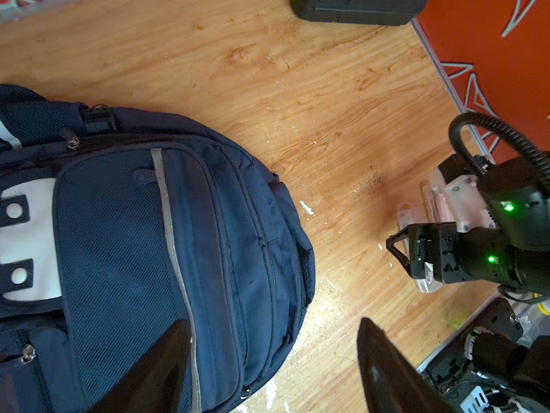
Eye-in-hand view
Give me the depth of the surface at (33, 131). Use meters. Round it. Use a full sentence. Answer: The camera sees the surface at (33, 131) at a depth of 0.26 meters.
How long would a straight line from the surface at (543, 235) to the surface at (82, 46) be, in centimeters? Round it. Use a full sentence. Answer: A straight line from the surface at (543, 235) to the surface at (82, 46) would be 56 centimeters long.
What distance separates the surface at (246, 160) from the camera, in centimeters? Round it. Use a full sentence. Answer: The surface at (246, 160) sits 26 centimeters from the camera.
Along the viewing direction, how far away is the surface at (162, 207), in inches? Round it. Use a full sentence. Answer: Measured from the camera, the surface at (162, 207) is 9 inches away.
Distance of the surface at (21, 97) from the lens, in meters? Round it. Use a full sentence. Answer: The distance from the camera to the surface at (21, 97) is 0.27 meters.
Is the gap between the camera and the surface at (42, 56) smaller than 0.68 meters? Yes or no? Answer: yes
